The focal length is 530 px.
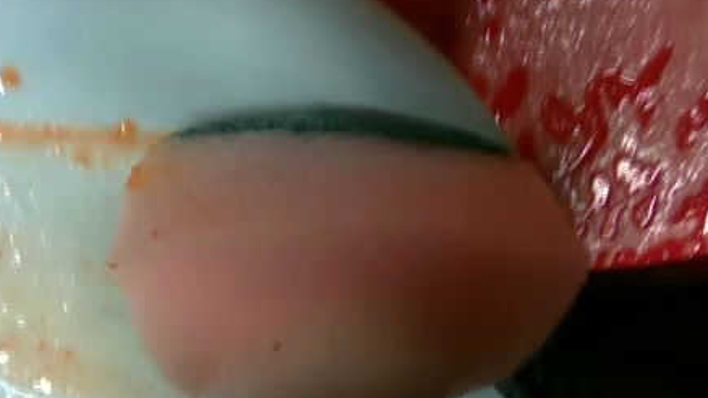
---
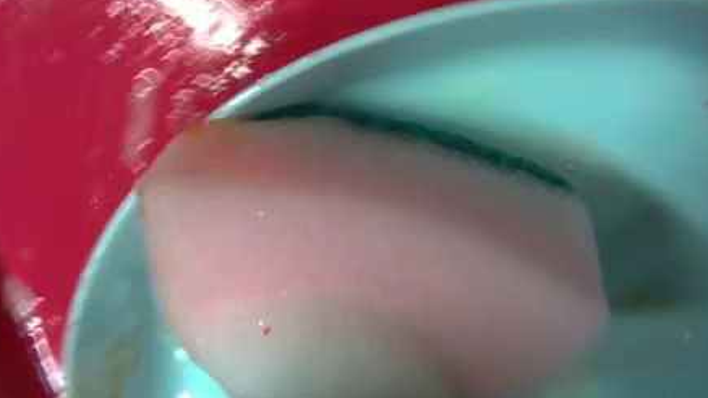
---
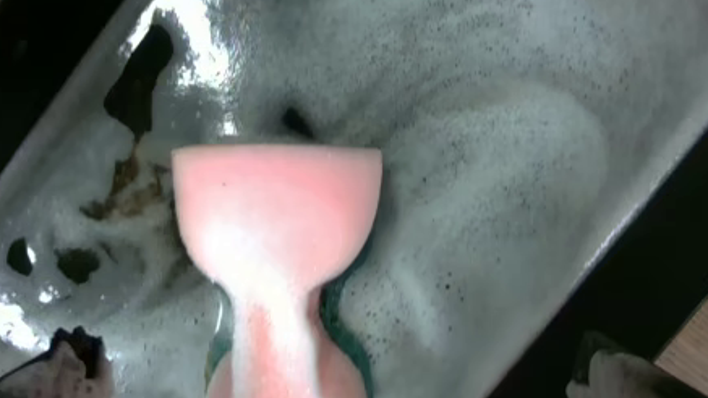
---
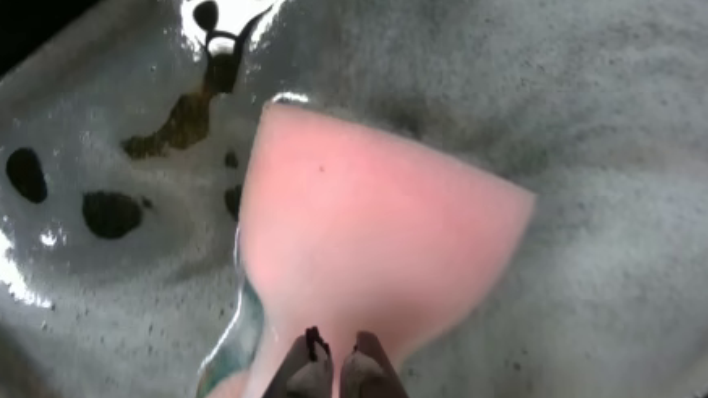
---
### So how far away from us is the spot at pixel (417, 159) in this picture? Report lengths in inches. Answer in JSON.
{"answer_in": 5.1}

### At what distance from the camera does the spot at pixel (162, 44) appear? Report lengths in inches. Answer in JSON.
{"answer_in": 5.1}

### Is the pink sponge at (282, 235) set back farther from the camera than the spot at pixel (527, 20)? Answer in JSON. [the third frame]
{"answer": false}

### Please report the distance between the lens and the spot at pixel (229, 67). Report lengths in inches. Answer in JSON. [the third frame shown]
{"answer_in": 6.5}

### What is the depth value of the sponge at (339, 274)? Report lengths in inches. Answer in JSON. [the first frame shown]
{"answer_in": 2.7}

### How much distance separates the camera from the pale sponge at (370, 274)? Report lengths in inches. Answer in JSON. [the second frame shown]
{"answer_in": 2.8}

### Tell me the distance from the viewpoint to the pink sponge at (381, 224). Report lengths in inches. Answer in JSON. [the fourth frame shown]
{"answer_in": 5.0}

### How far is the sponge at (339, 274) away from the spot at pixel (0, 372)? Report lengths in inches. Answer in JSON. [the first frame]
{"answer_in": 2.5}

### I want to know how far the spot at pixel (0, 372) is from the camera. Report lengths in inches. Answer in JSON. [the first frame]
{"answer_in": 3.5}

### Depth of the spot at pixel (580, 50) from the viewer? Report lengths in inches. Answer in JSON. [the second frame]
{"answer_in": 3.0}

